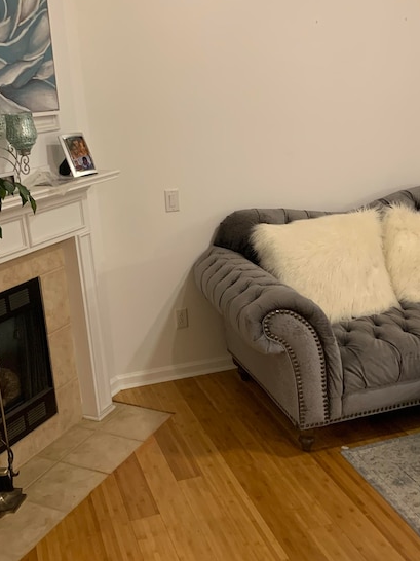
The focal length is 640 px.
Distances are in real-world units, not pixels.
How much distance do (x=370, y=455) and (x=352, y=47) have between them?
199cm

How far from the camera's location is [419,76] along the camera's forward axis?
3.41m

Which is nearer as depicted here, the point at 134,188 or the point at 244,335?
the point at 244,335

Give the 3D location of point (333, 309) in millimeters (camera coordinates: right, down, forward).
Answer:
(532, 127, 2806)

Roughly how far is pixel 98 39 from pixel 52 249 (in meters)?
0.98

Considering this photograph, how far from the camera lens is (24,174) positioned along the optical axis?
2524mm

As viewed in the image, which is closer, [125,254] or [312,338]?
[312,338]

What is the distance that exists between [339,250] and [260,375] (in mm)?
666

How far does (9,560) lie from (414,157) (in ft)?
9.09

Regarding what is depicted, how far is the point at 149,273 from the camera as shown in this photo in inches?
127

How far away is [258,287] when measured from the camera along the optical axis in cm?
254

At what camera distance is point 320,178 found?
3.37m

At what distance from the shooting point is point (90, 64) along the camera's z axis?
2.90 metres

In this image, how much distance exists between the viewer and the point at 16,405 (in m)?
2.69

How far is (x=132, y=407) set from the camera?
3121 mm

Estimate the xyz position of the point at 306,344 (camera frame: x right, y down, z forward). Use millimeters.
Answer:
(365, 243, 2450)

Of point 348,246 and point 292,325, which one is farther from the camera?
point 348,246

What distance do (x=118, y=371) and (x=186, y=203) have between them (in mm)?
935

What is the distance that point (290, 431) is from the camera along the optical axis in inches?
111

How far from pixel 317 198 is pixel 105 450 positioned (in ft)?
5.50

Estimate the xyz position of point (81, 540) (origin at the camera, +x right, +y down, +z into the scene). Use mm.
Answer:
(-447, 906, 2211)
